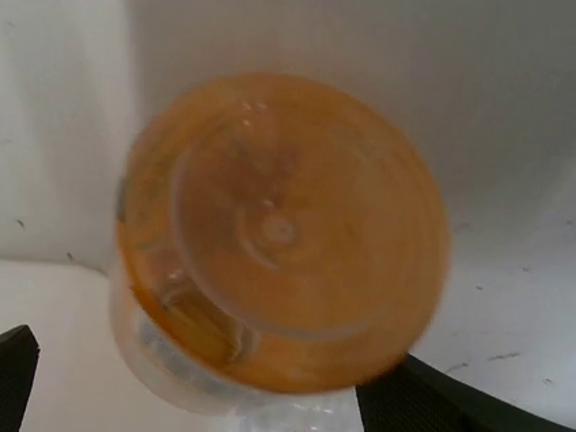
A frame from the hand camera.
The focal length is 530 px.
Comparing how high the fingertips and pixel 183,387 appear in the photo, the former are higher.
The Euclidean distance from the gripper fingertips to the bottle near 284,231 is 51 mm.
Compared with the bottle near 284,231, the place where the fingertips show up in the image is lower.
